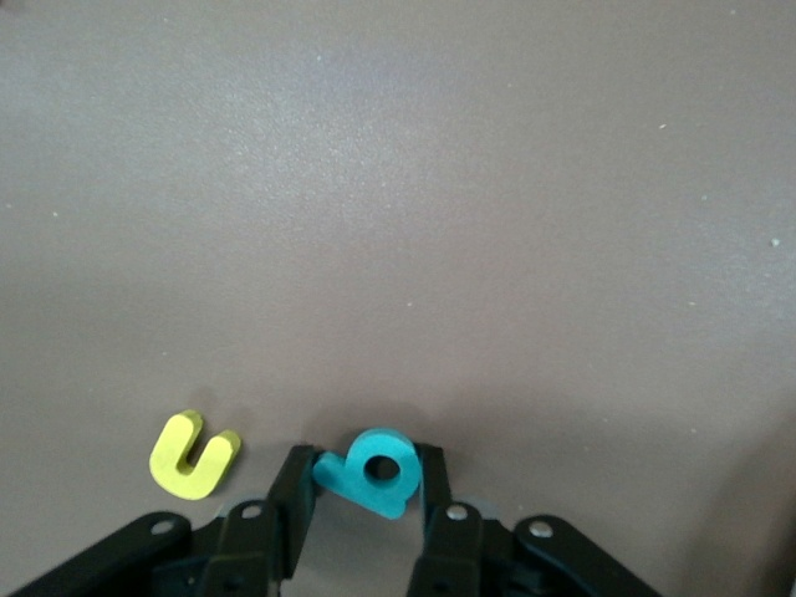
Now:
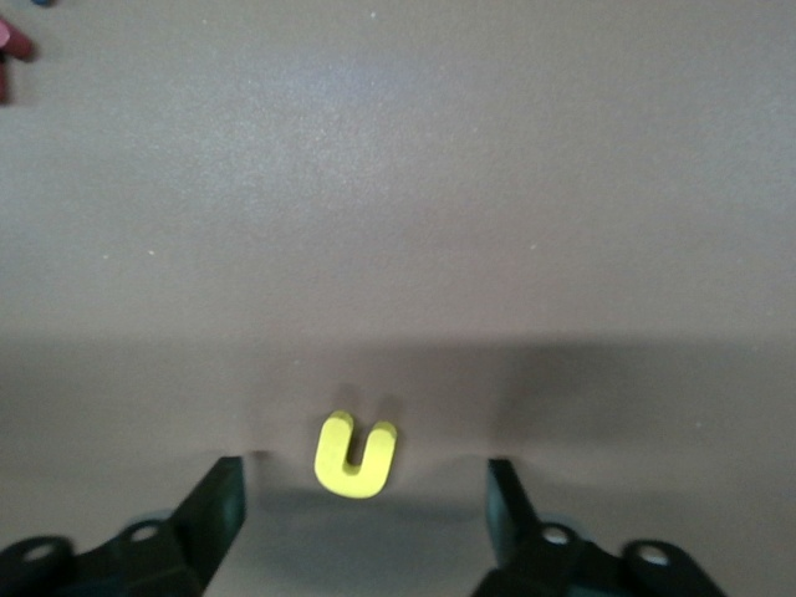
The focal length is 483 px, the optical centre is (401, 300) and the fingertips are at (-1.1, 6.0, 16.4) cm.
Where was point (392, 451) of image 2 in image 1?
[228, 461]
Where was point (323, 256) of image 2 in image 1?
[217, 260]
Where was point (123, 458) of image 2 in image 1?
out of view
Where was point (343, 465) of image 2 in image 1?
[178, 464]
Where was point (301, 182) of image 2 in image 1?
[214, 188]
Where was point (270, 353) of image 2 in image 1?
[142, 339]
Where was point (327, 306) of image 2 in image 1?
[207, 308]
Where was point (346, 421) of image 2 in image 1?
[193, 421]
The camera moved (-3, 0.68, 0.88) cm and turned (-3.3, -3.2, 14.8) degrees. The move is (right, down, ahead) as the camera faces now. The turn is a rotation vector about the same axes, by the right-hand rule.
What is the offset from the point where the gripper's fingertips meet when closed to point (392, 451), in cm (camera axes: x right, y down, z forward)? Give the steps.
Match in image 1: (228, 461)
Lens distortion: small
Without the rotation = (228, 461) rotated by (3.3, 3.2, -14.8) degrees = (302, 463)
Shift in x = 302 - 392 = -90 px
Pixels from centre = 302 - 401 = -99 px
Depth = (focal length * move right - pixels from centre * move ahead) / shift = (483 * (-3) - (-99) * 0.88) / (-90) = (-1449 - (-87.12)) / (-90) = -1361.88 / (-90) = 15.1 cm
Right of the camera = (x - centre x) * depth / focal length = (392 - 401) * 15.1 / 483 = -0.3 cm
Down from the camera = (y - centre y) * depth / focal length = (451 - 300) * 15.1 / 483 = 4.7 cm
Offset = (right, down, depth) - fingertips = (-0.3, 4.7, 15.1) - (-1.1, 6.0, 16.4) = (0.8, -1.3, -1.3) cm
Between the fingers? maybe
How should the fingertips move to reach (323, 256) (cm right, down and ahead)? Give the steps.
Match in image 1: (217, 260)
Lens distortion: small
Without the rotation = (217, 260) rotated by (3.3, 3.2, -14.8) degrees = (239, 277)
Shift in x = 239 - 323 = -84 px
Pixels from centre = 239 - 401 = -162 px
Depth = (focal length * move right - pixels from centre * move ahead) / shift = (483 * (-3) - (-162) * 0.88) / (-84) = (-1449 - (-142.56)) / (-84) = -1306.44 / (-84) = 15.6 cm
Right of the camera = (x - centre x) * depth / focal length = (323 - 401) * 15.6 / 483 = -2.5 cm
Down from the camera = (y - centre y) * depth / focal length = (256 - 300) * 15.6 / 483 = -1.4 cm
Offset = (right, down, depth) - fingertips = (-2.5, -1.4, 15.6) - (-1.1, 6.0, 16.4) = (-1.4, -7.4, -0.8) cm
Between the fingers? no
